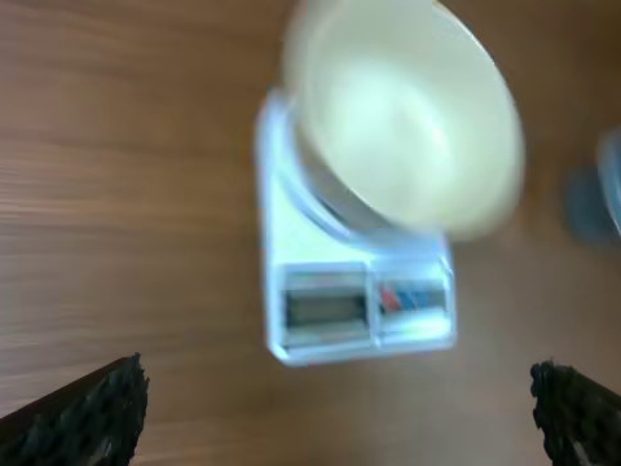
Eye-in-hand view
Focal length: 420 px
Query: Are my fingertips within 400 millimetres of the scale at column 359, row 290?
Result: yes
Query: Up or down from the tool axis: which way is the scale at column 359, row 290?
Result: down
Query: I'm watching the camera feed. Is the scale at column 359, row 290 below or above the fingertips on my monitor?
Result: above
